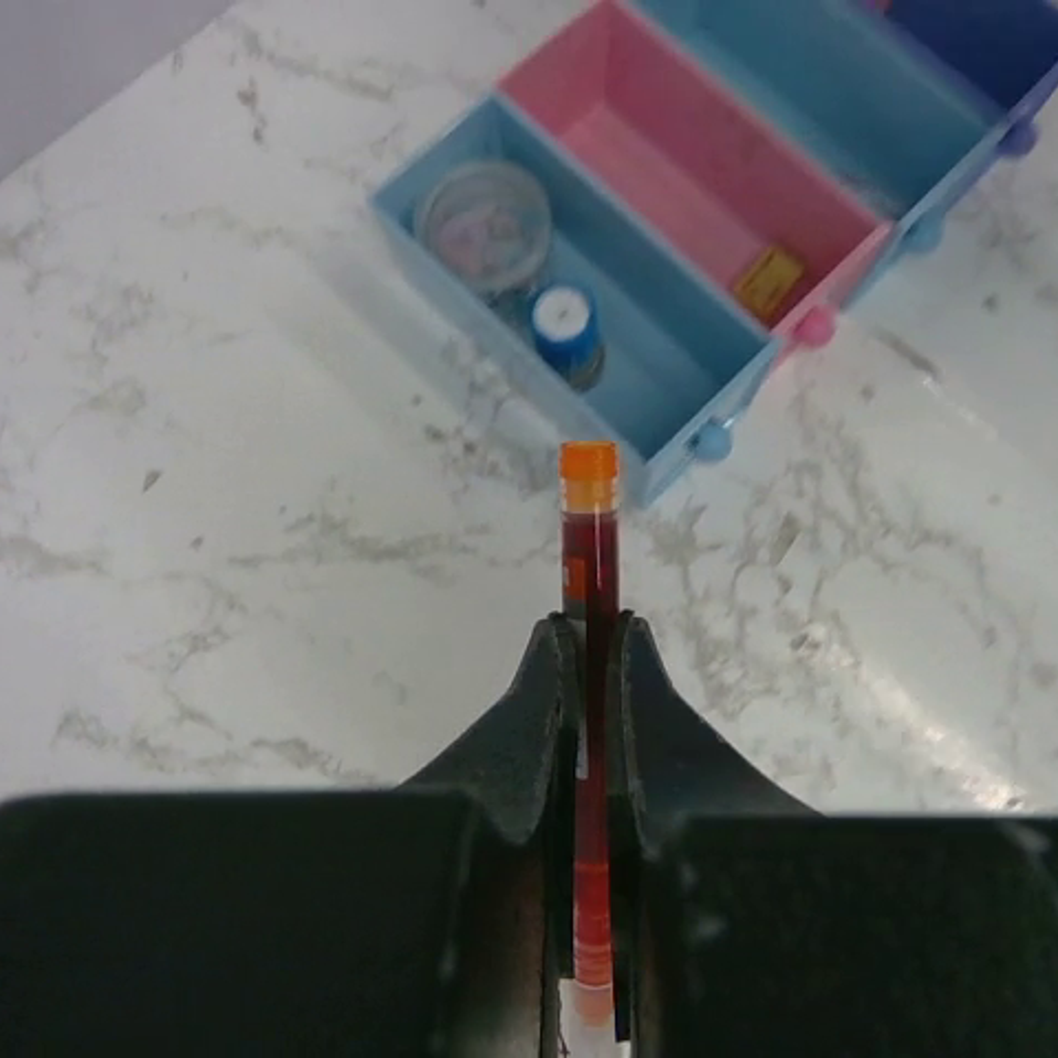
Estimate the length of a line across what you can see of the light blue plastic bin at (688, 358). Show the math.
True span: about 17.9 cm
Edge pixels: (426, 152), (729, 444)
Span in the image = sqrt((729 - 426)^2 + (444 - 152)^2) = 421 px
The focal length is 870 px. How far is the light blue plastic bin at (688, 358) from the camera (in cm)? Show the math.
Depth = focal length * true span / span in the image = 870 * 17.9 / 421 = 37.0 cm
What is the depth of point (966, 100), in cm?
37.9
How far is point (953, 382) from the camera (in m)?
0.43
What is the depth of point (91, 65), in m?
0.42
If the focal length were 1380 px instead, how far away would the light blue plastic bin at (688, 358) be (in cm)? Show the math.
Depth = focal length * true span / span in the image = 1380 * 17.9 / 421 = 58.7 cm
